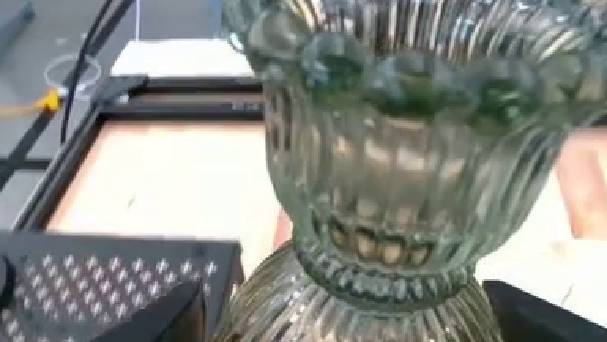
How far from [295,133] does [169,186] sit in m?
0.520

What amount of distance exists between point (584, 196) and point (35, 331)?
0.490 metres

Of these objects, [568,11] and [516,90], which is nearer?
[516,90]

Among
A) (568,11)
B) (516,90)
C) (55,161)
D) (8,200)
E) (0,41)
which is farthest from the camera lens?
(0,41)

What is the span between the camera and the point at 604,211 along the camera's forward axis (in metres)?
0.488

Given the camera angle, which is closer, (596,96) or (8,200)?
(596,96)

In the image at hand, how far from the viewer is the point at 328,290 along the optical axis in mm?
81

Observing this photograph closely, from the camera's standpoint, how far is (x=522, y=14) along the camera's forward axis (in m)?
0.090

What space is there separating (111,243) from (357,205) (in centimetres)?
29.7

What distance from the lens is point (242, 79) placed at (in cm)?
66.9

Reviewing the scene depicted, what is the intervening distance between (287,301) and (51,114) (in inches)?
95.38

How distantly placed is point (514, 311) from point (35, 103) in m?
2.543

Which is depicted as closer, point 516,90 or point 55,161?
point 516,90

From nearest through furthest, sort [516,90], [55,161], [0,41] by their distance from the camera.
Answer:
1. [516,90]
2. [55,161]
3. [0,41]

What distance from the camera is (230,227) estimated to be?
1.696 feet

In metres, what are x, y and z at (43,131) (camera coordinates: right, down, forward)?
(-1.092, -0.162, 2.151)

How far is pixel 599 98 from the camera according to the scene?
6.8 centimetres

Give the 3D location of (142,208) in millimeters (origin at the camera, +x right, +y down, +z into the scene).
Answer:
(-173, 41, 547)

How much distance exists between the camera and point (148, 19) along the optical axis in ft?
8.703

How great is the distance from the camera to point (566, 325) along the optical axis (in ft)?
0.259

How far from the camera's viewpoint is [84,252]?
329 mm

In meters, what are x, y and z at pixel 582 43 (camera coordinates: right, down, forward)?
(0.043, -0.019, 0.080)

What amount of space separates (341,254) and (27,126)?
2.411 m
